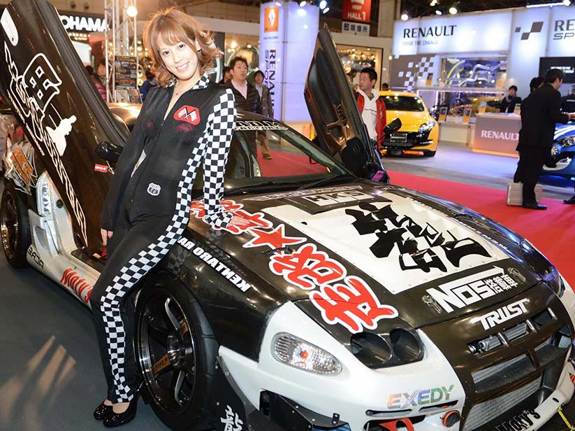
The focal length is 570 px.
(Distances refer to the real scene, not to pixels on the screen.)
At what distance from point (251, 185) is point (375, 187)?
0.72m

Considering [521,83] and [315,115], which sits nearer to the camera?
[315,115]

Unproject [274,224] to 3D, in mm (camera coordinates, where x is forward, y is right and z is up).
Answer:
(2435, -54, -37)

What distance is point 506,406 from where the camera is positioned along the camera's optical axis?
2.05 m

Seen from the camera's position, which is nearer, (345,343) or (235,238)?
(345,343)

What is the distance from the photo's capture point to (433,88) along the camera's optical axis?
17.8m

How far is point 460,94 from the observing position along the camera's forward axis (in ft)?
58.1

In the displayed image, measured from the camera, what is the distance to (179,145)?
2069 millimetres

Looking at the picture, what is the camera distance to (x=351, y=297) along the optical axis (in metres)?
1.99

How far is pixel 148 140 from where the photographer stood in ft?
7.21

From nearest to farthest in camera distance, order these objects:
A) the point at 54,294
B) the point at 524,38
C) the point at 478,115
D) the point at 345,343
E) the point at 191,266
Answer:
the point at 345,343 → the point at 191,266 → the point at 54,294 → the point at 478,115 → the point at 524,38

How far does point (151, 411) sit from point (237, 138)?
1.46 meters

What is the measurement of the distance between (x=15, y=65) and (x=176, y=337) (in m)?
1.86

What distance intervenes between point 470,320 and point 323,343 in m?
0.56

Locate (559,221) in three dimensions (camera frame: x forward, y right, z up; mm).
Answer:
(6289, 2975, -66)

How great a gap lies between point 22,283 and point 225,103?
280 centimetres

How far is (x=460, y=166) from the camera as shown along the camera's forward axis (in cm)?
1060

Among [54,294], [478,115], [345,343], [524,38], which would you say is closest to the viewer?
[345,343]

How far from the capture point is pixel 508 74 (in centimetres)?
1604

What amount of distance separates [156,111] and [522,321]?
1.59 meters

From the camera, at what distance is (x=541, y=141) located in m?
6.81

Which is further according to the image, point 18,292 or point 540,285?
point 18,292

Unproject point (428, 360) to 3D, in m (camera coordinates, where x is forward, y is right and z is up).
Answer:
(1.84, 0.46, -0.47)
